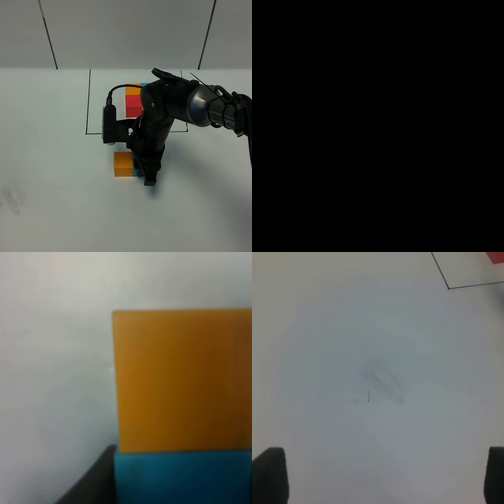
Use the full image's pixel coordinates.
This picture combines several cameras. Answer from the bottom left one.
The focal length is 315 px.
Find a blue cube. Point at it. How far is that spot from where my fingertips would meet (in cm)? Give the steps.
Where the fingertips would meet: pixel (176, 461), depth: about 12.0 cm
Blue cube: pixel (183, 475), depth: about 10.3 cm
Ahead = object depth - fingertip depth = 10.3 - 12.0 = -1.7 cm
Right of the fingertips: about 0.2 cm
Down from the fingertips: about 0.0 cm
Distance = sqrt(ahead^2 + right^2 + down^2) = sqrt((-1.7)^2 + 0.2^2 + 0.0^2) = 1.7 cm
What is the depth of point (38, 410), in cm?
12.3
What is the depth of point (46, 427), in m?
0.123
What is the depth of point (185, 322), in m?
0.092
